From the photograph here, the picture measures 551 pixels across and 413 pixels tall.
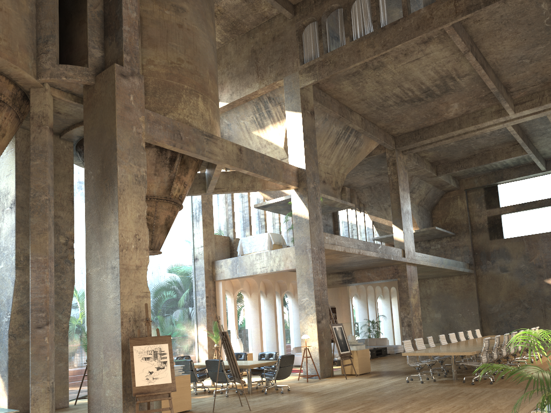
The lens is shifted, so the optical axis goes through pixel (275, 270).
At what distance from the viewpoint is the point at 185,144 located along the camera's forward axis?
10.9 meters

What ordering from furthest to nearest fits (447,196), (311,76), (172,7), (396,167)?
(447,196) > (396,167) > (311,76) > (172,7)

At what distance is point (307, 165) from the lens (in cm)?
1434

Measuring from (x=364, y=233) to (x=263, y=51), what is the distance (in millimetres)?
13350

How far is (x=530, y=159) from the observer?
24.7m

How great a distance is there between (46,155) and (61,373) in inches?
200

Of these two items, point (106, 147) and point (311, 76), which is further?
point (311, 76)

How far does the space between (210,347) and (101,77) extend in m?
10.0

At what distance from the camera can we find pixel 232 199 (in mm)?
18224

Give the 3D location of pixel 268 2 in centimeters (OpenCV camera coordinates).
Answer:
(-20, -800, 1411)

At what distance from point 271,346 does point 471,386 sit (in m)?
9.80

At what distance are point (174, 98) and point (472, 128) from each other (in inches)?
503

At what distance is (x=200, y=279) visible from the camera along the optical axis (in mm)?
16851

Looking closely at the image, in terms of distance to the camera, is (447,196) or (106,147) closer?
(106,147)

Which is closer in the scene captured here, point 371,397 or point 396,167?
point 371,397

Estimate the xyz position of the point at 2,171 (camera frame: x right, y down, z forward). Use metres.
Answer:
(-6.23, -2.26, 10.82)

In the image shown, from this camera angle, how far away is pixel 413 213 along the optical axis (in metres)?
26.2

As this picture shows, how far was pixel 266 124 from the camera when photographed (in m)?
16.6

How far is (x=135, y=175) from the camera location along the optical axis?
860 cm

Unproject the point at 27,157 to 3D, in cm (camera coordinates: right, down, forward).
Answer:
(-558, -255, 1065)

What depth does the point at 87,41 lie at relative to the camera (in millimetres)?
8964

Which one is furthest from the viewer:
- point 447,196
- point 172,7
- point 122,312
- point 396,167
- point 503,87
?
point 447,196

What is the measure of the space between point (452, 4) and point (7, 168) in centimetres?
1132
